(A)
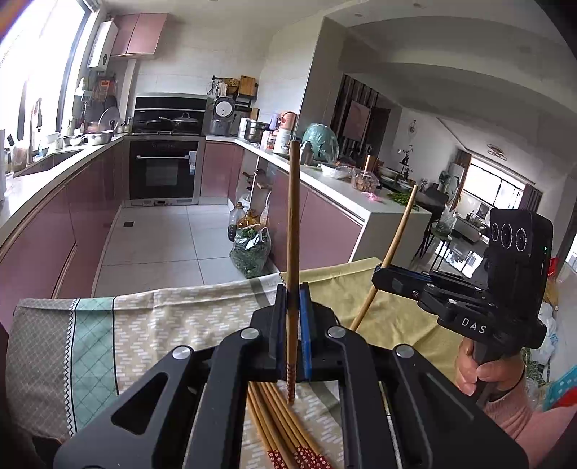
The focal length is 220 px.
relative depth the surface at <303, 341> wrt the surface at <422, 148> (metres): -4.3
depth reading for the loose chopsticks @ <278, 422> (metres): 0.2
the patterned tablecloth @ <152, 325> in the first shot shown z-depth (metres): 0.3
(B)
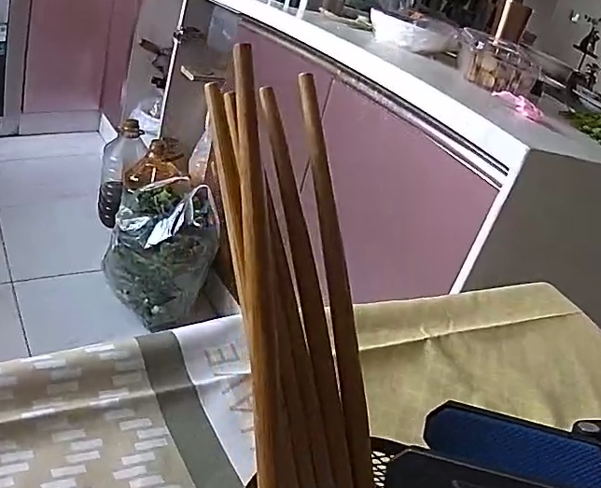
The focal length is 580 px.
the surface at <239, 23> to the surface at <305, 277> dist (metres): 1.3
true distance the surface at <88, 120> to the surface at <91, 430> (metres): 2.3
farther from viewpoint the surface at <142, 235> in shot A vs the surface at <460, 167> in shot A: surface at <460, 167> in shot A
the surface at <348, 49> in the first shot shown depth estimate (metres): 2.1
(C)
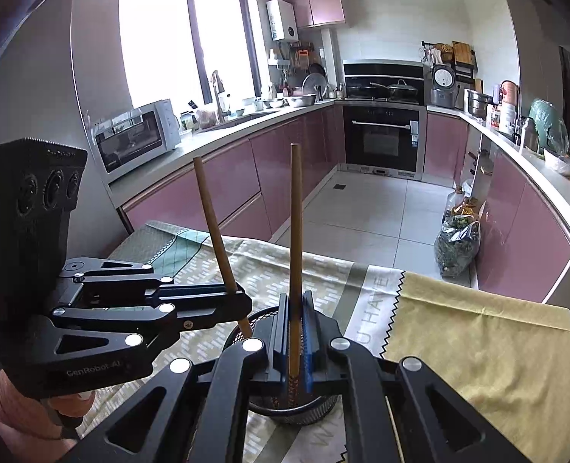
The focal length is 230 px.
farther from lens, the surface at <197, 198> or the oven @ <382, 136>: oven @ <382, 136>
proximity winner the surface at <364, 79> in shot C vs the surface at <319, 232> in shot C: surface at <319, 232> in shot C
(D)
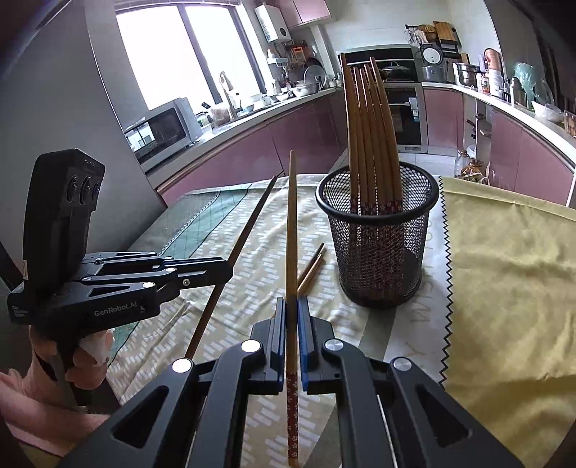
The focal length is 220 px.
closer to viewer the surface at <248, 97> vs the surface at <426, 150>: surface at <248, 97>
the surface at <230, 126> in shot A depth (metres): 2.3
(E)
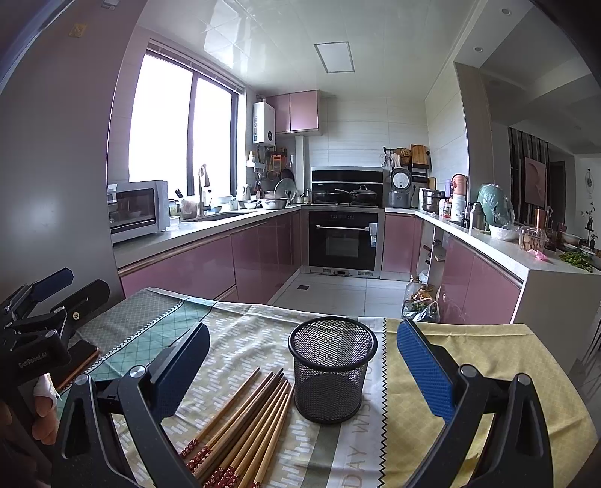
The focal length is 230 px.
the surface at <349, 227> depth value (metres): 2.4
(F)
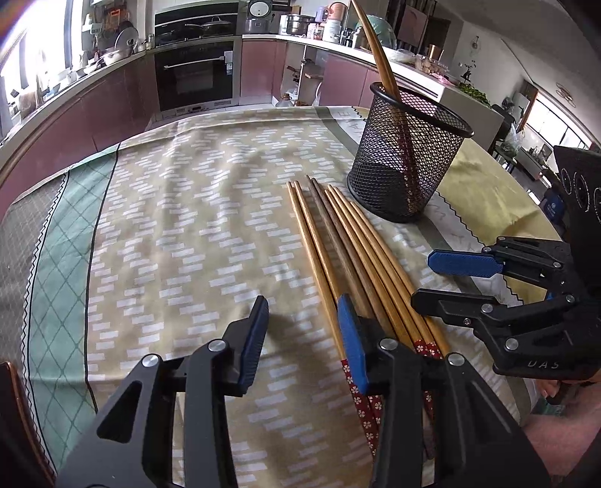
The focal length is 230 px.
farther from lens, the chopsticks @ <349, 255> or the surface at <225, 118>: surface at <225, 118>
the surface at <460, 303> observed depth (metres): 0.1
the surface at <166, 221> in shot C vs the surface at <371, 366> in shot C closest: surface at <371, 366> in shot C
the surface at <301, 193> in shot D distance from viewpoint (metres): 0.4
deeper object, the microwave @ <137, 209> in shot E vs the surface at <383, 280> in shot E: surface at <383, 280> in shot E
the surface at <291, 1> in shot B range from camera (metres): 1.3
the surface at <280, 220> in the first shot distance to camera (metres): 1.5
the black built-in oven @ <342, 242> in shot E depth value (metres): 2.5
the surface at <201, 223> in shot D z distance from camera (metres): 0.4
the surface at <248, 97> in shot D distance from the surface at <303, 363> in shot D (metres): 2.1
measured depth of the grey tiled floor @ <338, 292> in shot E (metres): 2.2
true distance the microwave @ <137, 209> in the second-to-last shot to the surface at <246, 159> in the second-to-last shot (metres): 1.8
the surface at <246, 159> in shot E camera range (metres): 2.4
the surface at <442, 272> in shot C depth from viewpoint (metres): 1.1
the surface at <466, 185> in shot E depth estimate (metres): 1.4
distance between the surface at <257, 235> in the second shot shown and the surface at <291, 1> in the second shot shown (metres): 1.3
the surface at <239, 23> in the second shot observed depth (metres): 1.3
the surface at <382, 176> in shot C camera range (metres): 2.2
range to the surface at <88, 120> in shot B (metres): 2.3
